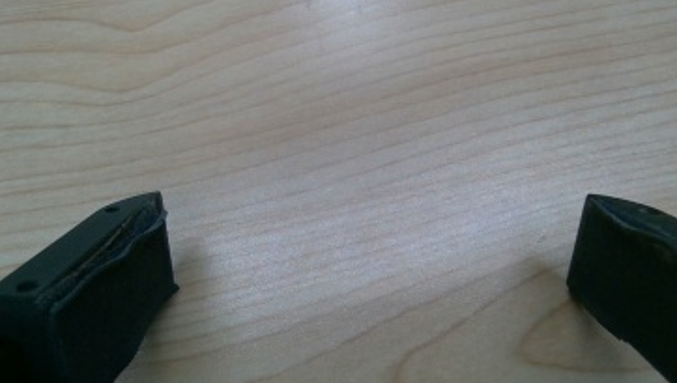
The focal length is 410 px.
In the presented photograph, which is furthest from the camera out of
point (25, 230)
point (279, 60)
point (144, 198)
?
point (279, 60)

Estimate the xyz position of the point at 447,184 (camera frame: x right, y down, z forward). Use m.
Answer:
(0.029, -0.002, 0.108)

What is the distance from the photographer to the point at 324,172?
109 millimetres

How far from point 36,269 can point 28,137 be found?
0.250 feet

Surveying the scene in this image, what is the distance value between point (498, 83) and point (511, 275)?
0.06 metres

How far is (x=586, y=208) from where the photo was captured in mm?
80

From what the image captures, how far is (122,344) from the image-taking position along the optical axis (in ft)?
0.22

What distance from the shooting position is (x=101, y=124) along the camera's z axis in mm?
115

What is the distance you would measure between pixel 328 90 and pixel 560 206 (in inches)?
2.79

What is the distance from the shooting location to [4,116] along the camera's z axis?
0.12m

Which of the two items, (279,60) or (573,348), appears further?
(279,60)

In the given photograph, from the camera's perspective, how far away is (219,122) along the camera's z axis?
116 millimetres

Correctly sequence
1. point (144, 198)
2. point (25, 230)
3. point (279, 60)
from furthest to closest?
point (279, 60)
point (25, 230)
point (144, 198)

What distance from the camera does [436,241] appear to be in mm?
102

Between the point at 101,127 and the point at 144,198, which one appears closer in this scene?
the point at 144,198

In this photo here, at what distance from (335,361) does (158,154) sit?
0.07m

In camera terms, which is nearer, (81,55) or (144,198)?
(144,198)

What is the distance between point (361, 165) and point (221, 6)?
0.07 metres

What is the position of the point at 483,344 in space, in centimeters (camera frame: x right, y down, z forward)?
(3.3, 3.5, 9.1)

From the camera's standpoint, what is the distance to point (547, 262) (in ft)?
0.33

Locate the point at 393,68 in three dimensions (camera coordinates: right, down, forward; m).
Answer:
(0.017, -0.037, 0.125)

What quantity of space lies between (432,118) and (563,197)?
0.04 metres

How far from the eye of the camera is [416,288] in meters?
0.10
